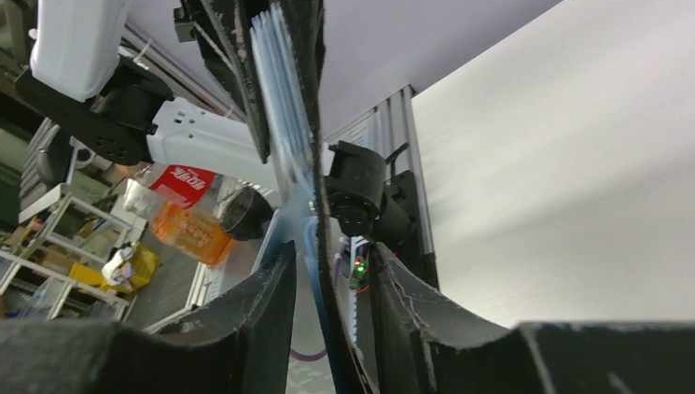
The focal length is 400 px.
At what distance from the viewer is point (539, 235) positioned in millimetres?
409

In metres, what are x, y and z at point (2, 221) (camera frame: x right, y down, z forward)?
(-3.454, 0.247, 3.893)

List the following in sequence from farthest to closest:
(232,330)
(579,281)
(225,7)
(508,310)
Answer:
(508,310) → (579,281) → (225,7) → (232,330)

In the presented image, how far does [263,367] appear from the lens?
0.088 m

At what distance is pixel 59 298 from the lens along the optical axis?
9.811ft

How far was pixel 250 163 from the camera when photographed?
42.8 centimetres

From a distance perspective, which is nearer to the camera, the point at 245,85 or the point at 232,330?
the point at 232,330

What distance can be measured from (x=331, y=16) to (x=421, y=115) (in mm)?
213

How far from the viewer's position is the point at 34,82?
1.191 feet

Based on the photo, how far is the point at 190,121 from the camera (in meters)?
0.428

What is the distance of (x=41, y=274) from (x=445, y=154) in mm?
3635

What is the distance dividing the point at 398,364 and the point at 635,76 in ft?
1.587

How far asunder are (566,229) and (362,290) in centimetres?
24.8

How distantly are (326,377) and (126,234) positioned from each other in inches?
174.79

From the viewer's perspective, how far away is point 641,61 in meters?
0.439

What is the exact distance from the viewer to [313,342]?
0.532m

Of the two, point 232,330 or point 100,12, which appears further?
point 100,12

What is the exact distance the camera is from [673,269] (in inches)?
12.61

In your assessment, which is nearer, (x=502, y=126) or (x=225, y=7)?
(x=225, y=7)

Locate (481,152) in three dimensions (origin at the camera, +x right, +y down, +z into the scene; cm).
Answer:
(17.2, -5.7, 52.4)

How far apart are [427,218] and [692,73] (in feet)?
0.982

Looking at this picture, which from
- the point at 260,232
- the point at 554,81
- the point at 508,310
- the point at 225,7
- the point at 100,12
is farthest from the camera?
the point at 260,232

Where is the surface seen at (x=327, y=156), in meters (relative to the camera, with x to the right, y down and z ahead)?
(-0.022, -0.045, 0.453)
